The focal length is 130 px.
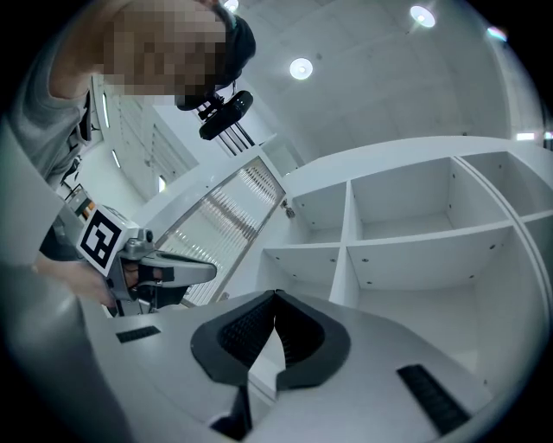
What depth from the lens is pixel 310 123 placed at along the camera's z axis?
3.21 m

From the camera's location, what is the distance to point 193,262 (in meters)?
0.16

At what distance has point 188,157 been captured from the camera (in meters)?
1.38

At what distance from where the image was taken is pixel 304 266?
41.0cm

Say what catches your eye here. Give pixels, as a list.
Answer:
- open shelves (406, 234)

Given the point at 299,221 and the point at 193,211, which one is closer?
the point at 193,211

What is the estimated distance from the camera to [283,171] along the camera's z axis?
14.622 ft

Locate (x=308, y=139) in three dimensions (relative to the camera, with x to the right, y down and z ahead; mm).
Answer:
(1005, -2673, 3595)

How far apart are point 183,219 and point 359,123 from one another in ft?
15.32

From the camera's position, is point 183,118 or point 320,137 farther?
point 320,137

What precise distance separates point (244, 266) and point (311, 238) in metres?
0.42

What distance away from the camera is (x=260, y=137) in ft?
9.19

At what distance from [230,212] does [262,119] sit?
369.1 cm

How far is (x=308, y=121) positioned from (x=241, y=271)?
4.34 m

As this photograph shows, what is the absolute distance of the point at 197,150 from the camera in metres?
1.36

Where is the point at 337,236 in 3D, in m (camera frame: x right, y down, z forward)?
(0.291, 0.055, 0.592)

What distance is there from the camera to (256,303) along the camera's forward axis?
0.277 ft

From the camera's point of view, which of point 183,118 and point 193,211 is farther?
point 183,118
